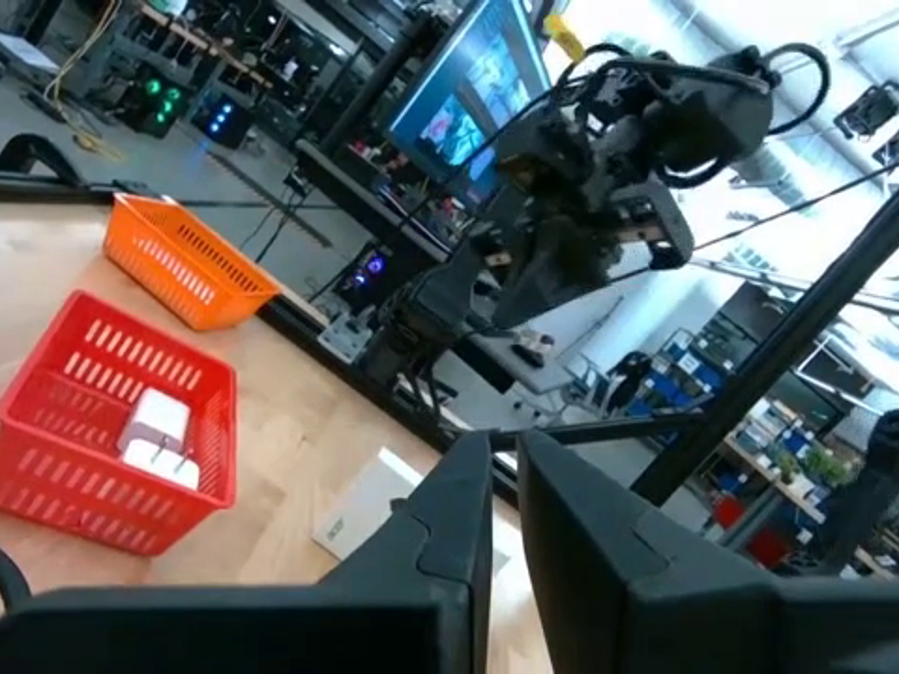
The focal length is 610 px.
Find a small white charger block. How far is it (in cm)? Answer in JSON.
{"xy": [158, 424], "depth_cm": 35.8}
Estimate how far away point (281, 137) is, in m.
4.036
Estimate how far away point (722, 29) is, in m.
3.547
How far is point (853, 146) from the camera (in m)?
3.497
